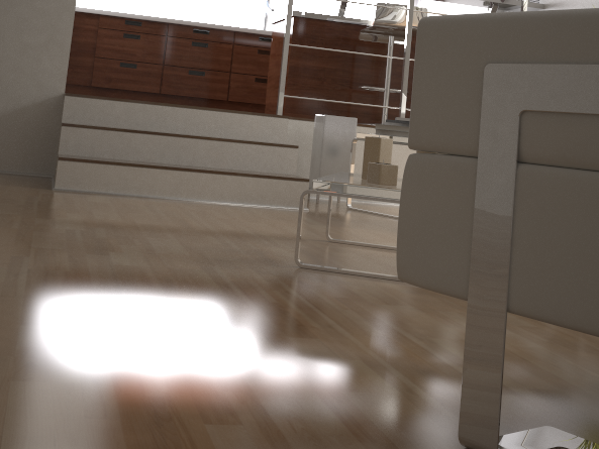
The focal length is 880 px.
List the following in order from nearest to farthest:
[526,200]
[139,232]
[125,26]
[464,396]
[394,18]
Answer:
[526,200]
[464,396]
[139,232]
[394,18]
[125,26]

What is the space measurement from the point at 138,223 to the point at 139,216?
0.22m

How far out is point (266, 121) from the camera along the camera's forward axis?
4.80 metres

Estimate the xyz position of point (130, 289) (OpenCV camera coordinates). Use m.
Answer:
(-0.38, 0.14, 2.03)

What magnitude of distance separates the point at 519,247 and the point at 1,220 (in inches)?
83.8

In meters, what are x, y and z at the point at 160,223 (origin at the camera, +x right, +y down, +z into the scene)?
(-0.50, 0.00, 3.27)

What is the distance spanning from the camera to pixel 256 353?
5.28 feet

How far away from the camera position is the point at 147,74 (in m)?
7.74

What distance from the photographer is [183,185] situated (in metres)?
4.22

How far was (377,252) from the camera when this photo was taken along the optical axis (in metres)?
3.11

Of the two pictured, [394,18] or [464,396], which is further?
[394,18]

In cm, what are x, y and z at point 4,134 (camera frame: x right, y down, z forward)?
(-157, -47, 468)

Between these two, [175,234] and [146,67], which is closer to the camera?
[175,234]

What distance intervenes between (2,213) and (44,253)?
2.62ft

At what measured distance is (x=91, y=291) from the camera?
1966 millimetres

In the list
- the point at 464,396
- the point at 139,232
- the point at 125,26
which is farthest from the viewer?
the point at 125,26

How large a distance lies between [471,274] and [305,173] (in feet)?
13.0

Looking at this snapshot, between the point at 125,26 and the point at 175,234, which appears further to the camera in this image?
the point at 125,26

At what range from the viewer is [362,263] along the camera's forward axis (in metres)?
2.81

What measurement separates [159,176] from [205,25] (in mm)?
3920

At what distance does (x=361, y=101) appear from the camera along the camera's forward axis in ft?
21.5

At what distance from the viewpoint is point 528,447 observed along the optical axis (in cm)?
127

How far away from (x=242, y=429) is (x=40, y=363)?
37cm
